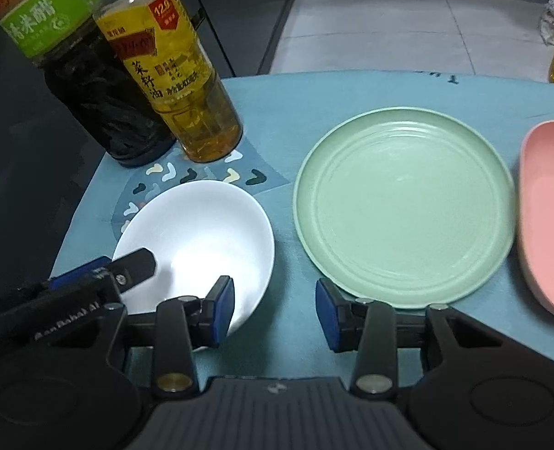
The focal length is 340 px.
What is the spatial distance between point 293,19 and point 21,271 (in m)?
1.35

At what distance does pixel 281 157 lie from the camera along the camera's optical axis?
0.822 ft

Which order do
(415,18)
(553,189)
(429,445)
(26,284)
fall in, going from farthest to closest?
(415,18)
(26,284)
(553,189)
(429,445)

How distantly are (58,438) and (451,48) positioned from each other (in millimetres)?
1282

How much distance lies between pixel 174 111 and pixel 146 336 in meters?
0.17

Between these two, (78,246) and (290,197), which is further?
(78,246)

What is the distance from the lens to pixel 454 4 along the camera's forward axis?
3.469 feet

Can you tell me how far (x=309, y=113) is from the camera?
0.26 metres

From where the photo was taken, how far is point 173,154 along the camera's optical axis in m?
0.28

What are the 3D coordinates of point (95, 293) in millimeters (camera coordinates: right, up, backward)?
(-77, -30, -129)

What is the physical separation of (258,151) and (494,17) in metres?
1.37

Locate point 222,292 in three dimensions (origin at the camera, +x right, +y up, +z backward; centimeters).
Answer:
(-1.9, -2.3, -11.6)

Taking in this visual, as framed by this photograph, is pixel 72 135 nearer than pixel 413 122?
No

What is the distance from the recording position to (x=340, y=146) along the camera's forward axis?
23.2 cm

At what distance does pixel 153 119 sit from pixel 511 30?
1.38m

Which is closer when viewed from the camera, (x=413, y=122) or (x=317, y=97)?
(x=413, y=122)

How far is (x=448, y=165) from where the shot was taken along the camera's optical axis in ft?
0.67

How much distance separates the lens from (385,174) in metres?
0.22

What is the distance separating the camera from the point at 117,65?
0.21m

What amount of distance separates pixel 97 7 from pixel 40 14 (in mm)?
49

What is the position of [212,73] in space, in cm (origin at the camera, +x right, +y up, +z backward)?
(-4.5, 10.5, -21.9)

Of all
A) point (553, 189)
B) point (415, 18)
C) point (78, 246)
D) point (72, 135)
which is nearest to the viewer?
point (553, 189)

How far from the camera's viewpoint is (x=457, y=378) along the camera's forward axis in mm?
55
